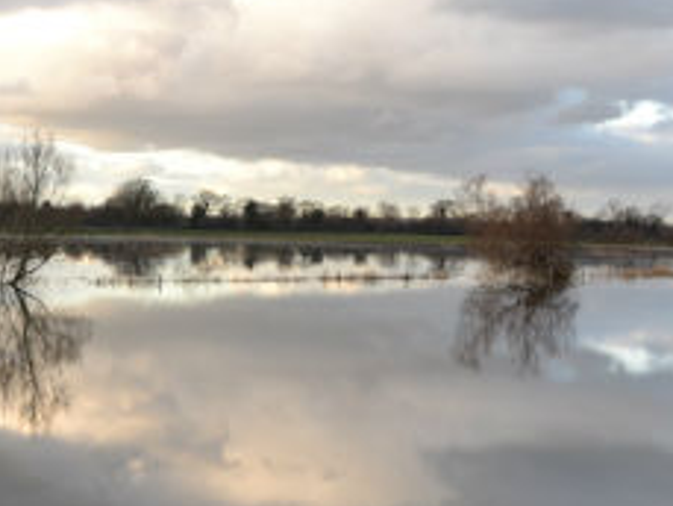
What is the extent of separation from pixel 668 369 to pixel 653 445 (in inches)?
294

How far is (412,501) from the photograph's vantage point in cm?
1041

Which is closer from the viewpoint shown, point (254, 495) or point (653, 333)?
point (254, 495)

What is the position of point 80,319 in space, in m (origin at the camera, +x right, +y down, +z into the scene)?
(-6.07, 1.57, 24.81)

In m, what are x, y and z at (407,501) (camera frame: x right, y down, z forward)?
(0.67, 2.41, 10.40)

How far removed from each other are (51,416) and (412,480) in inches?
197

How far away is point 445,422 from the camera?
14587 mm

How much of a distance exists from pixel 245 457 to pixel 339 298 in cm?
2240

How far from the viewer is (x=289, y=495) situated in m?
10.3

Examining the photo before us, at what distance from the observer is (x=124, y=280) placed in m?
39.0

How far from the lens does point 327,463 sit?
11773 millimetres

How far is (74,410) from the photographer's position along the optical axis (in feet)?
45.6

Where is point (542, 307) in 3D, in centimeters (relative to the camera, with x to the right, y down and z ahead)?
(614, 174, 3391)

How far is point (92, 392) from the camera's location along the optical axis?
1518 cm

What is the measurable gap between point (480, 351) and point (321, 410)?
822cm

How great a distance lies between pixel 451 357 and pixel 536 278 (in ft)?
82.7

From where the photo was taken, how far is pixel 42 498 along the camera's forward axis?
9.71m

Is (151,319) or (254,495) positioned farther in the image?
(151,319)

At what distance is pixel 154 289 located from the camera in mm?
34811

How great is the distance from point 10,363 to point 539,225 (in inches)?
1225
